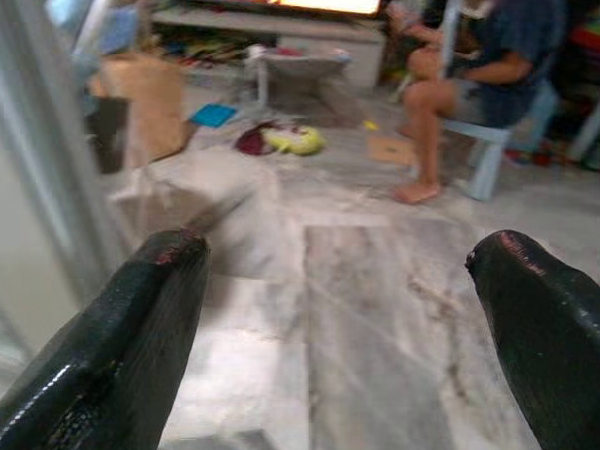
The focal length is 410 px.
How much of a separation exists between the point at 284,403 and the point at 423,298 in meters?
0.50

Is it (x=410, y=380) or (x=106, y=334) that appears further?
(x=410, y=380)

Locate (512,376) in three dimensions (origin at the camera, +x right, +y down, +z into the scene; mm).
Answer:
(46, 33, 86)

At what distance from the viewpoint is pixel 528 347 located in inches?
3.10

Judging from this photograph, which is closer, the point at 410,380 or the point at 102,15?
the point at 102,15

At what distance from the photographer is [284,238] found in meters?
1.26

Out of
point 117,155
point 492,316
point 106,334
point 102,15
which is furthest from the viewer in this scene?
point 117,155

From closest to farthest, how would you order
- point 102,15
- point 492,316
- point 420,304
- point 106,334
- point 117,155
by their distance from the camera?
point 106,334 < point 492,316 < point 102,15 < point 117,155 < point 420,304

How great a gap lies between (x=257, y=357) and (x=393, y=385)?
322mm

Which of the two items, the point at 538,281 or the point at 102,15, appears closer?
the point at 538,281

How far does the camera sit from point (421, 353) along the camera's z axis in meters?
1.01

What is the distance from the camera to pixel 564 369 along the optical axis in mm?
69

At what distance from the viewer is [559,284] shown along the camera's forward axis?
7.1 cm

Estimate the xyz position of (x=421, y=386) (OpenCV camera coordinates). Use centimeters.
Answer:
(28.5, 37.8, 94.0)

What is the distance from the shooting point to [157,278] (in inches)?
2.78

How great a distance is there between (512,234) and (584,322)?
0.03 m

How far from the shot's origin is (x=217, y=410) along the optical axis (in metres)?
0.85

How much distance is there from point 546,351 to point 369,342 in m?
0.99

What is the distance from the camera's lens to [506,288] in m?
0.09

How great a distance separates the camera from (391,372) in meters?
0.96

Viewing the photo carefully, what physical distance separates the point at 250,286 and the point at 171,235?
1031 millimetres

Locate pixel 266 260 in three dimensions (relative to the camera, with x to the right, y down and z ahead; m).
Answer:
(-0.096, 0.102, 1.187)

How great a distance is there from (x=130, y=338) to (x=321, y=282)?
1.10 metres
